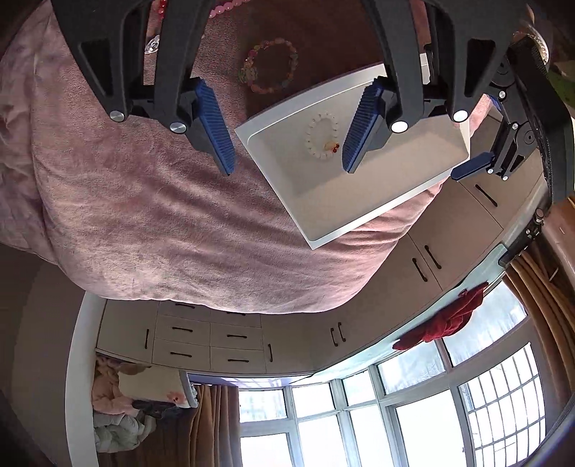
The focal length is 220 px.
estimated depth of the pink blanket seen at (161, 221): 12.9 inches
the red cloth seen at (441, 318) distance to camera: 32.4 inches
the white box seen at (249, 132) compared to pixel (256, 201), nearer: the white box seen at (249, 132)
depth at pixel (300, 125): 11.1 inches
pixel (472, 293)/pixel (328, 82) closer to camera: pixel (328, 82)
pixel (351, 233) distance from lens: 17.0 inches
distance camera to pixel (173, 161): 10.8 inches
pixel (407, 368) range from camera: 50.9 inches
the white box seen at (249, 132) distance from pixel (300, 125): 4.8 inches
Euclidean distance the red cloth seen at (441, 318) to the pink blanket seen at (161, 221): 46.4 inches
